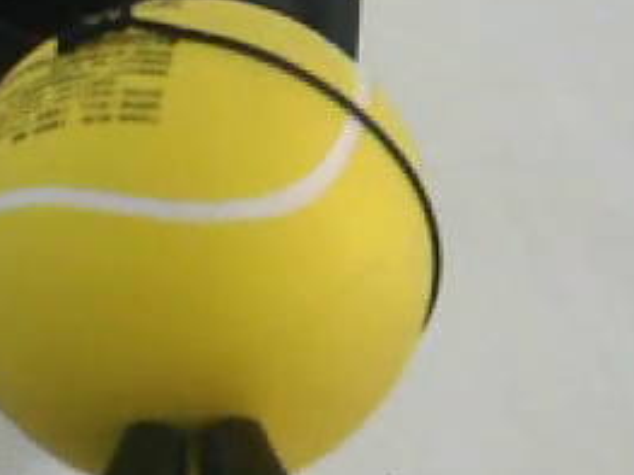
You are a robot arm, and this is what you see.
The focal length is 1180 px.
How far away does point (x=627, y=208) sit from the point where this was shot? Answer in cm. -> 52.5 cm or so.
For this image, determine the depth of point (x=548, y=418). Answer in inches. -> 16.8 in or so.
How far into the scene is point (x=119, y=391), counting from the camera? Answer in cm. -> Looks like 11.7 cm.
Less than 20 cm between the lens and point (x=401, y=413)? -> No.
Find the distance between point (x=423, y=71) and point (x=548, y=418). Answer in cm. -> Around 26.1 cm, point to point.
